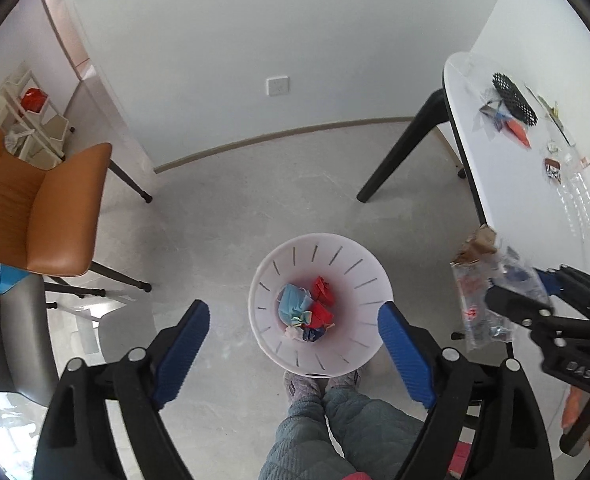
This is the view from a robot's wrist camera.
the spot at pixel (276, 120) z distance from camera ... 41.3 in
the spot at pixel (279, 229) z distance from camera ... 39.6 in
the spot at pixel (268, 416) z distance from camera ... 30.1 in
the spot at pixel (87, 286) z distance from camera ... 33.5 in
